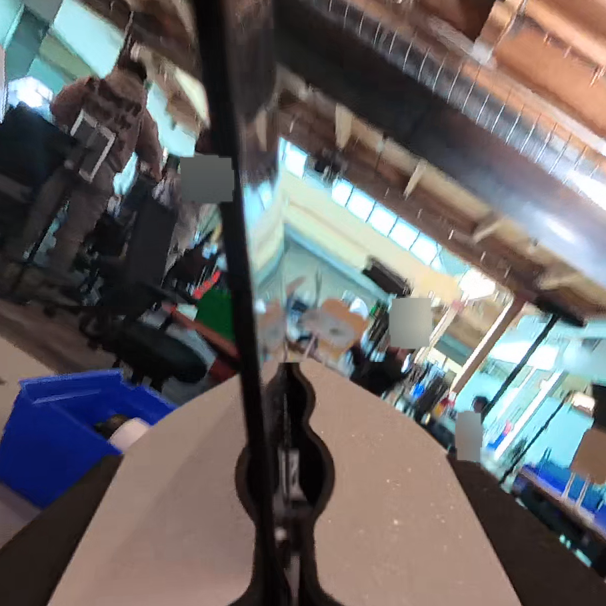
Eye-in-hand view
> closer to camera: the surface at 155,270 or the surface at 459,171?
Going with the surface at 155,270.
> If you measured from the camera, how much farther would the surface at 9,248 be than the surface at 507,599? A rough figure will do.
by 358 centimeters
> I'm trying to figure out if the surface at 20,120 or the surface at 39,444 is closer to the camera. Which?
The surface at 39,444.
> Estimate depth: the surface at 89,603. A rough figure will do.
6 centimeters, roughly.
